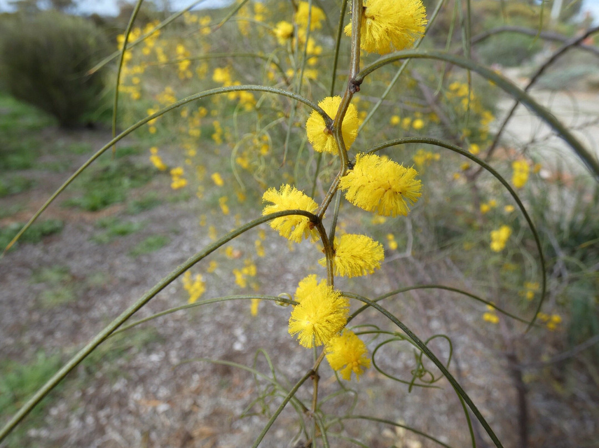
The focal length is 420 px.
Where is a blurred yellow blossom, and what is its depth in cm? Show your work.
Position in the image: (347, 355)
Edge pixels: (337, 336), (359, 380)
Apparent size = sqrt((359 - 337)^2 + (380 - 336)^2) = 49 px
Physical size: about 1.1 cm
Distance from the camera = focal length * physical size / apparent size = 420 * 1.1 / 49 = 9.4 cm
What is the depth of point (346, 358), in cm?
9.8
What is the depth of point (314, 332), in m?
0.091
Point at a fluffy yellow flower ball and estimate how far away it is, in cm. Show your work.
Position in the image: (381, 186)
Edge pixels: (341, 177), (420, 195)
Apparent size = sqrt((420 - 341)^2 + (195 - 177)^2) = 81 px
Physical size: about 1.6 cm
Distance from the camera = focal length * physical size / apparent size = 420 * 1.6 / 81 = 8.3 cm
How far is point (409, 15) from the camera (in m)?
0.089
